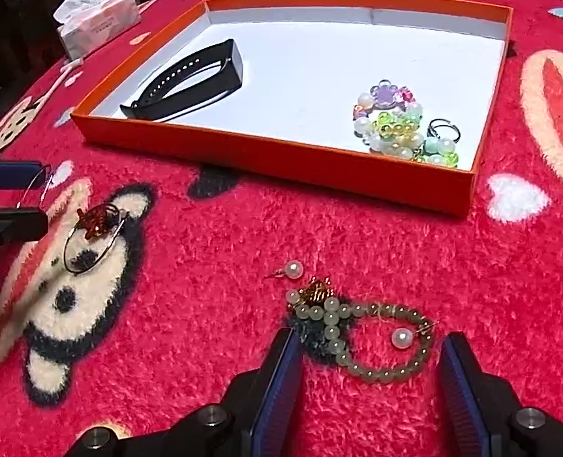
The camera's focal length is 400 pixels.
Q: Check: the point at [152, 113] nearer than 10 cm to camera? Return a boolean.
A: false
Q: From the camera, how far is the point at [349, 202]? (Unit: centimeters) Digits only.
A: 19.0
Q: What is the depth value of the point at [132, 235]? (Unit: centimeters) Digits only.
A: 21.6
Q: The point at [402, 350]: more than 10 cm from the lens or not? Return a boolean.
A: true
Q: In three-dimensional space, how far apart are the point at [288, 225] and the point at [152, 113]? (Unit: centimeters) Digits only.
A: 15.2
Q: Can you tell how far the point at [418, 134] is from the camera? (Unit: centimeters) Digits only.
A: 19.2
